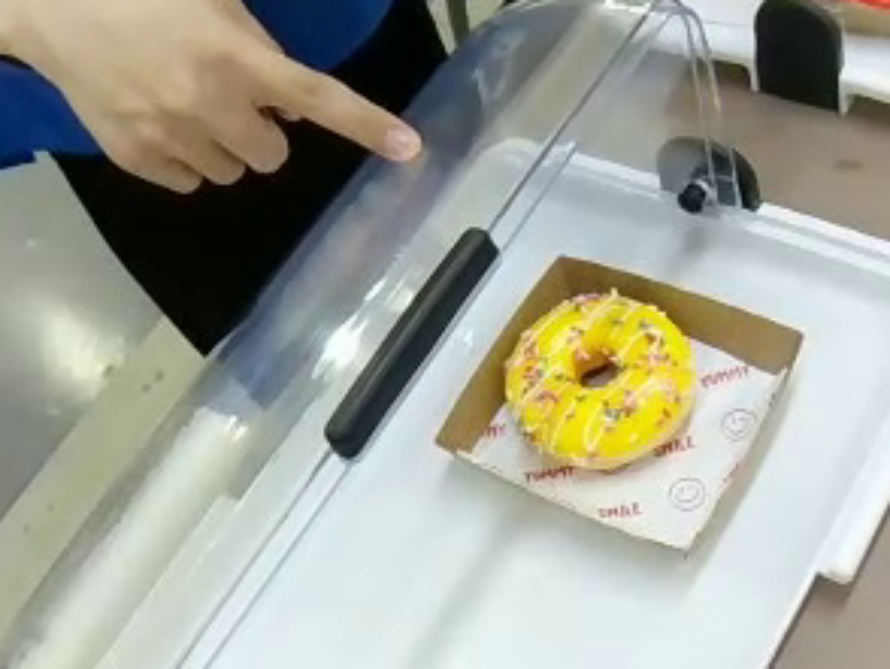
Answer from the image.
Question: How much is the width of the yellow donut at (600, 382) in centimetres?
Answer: 9.0

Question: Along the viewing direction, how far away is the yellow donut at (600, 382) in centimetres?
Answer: 55.0

